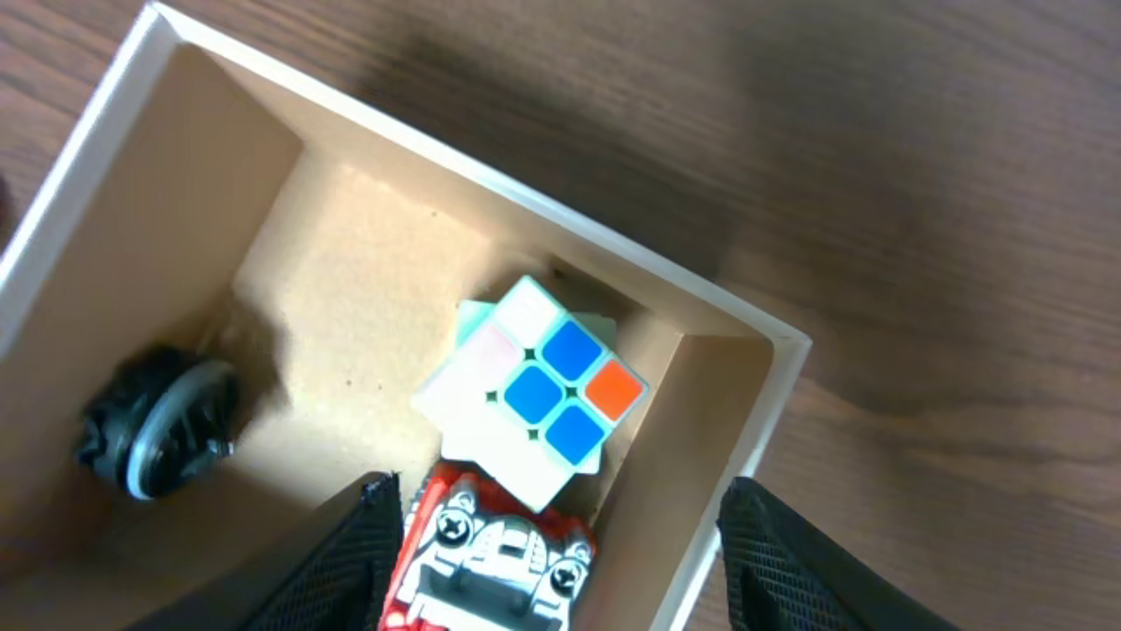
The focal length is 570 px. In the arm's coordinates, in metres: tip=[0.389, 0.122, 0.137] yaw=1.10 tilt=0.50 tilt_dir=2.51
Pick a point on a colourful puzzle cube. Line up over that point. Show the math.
Colourful puzzle cube: pixel (531, 393)
Going straight down, the gripper lands at: (531, 440)
Error right in the picture ≈ 0.000 m
Error up in the picture ≈ 0.016 m
Picture right, in the arm's axes = (cos(yaw), sin(yaw)) = (cos(1.10), sin(1.10)) = (0.454, 0.891)
Picture up, in the arm's axes = (-sin(yaw), cos(yaw)) = (-0.891, 0.454)
Move = error right × picture right + error up × picture up = 0.000 × (0.454, 0.891) + 0.016 × (-0.891, 0.454) = (-0.014, 0.007) m
New position = tip + move = (0.389, 0.122) + (-0.014, 0.007) = (0.375, 0.129) m
Length of the move = √((-0.014)² + 0.007²) = 0.016 m
Lined up before moving (within 0.02 m)? 0.016 < 0.02, so yes
